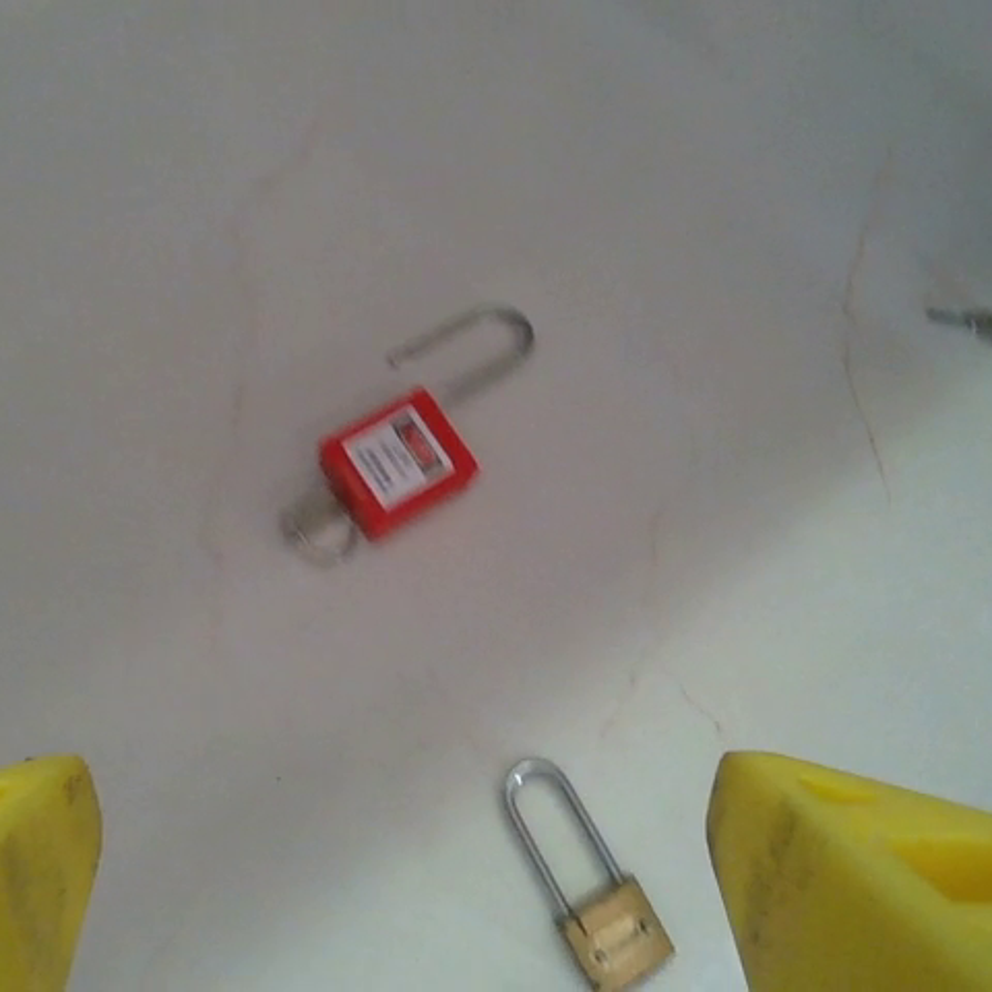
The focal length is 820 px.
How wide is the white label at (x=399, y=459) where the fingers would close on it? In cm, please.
~3.0 cm
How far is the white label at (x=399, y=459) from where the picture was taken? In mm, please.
~287 mm
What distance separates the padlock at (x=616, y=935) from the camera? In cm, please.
~25.7 cm
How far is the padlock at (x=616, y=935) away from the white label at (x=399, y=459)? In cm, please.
~17.0 cm
